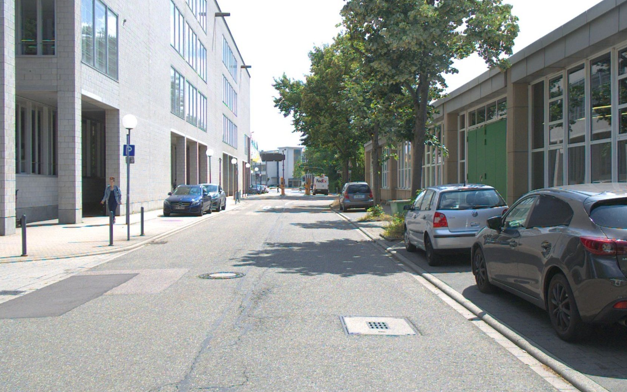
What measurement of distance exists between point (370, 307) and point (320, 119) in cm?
2958

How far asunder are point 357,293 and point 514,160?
10380 millimetres

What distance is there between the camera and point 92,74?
24302 millimetres

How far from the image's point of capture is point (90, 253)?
13831 mm

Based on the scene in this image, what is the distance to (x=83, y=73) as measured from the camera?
23315 mm

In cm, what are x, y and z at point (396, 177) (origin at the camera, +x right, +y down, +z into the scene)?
(562, -116, 4043)

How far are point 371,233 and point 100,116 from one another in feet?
57.6

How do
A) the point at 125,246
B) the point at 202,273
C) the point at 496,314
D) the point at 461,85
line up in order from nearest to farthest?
the point at 496,314 < the point at 202,273 < the point at 125,246 < the point at 461,85

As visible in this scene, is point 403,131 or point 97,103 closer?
point 403,131

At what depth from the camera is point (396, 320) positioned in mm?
6997

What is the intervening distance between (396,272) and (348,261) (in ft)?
5.59

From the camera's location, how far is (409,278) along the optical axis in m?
10.2

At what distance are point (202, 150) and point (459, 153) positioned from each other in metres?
34.2

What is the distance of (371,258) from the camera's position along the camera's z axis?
13.1 m

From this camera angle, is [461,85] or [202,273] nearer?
[202,273]

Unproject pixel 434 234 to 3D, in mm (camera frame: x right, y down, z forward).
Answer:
(2252, 680, 11178)

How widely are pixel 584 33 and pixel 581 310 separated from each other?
914 centimetres

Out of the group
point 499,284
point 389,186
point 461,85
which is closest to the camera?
point 499,284

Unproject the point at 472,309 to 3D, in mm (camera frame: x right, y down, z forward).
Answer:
(2013, 1361, 7613)

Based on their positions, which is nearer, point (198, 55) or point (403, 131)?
point (403, 131)

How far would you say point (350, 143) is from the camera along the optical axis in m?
39.5

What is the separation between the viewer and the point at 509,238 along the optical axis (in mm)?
7523

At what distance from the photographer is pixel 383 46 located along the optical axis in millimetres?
15035
